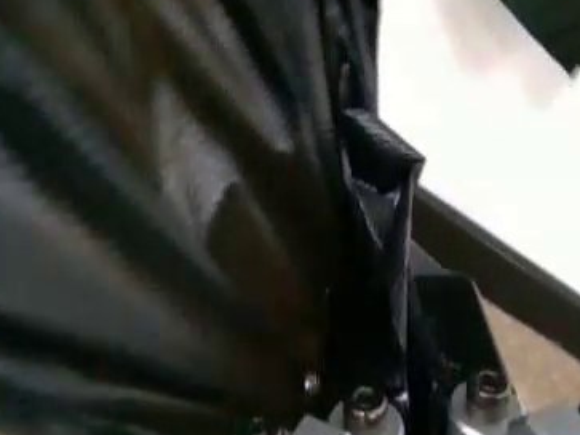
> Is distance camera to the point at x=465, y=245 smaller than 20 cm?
No
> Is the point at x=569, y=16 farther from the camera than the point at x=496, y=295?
No
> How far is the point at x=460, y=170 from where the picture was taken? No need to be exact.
Around 40 cm
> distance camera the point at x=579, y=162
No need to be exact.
Around 35 cm
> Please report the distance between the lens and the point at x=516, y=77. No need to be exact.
Around 34 cm
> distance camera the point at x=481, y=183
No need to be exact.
Around 40 cm
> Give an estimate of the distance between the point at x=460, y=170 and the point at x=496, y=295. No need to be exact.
Around 11 cm
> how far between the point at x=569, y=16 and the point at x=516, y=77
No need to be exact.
Around 6 cm
